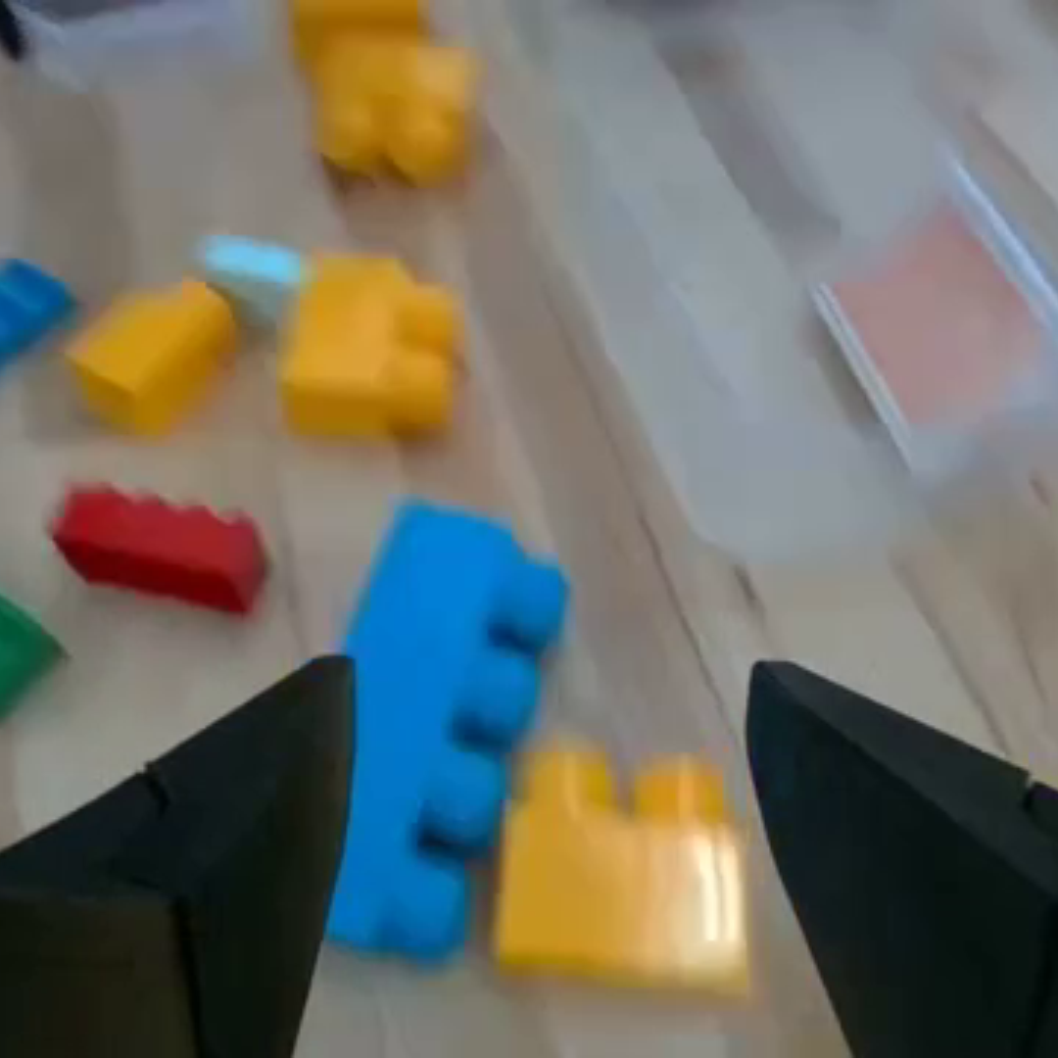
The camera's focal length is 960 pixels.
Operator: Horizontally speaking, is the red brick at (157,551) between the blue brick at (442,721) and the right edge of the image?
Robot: No.
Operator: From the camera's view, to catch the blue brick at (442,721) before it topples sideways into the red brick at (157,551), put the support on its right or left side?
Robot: Left.
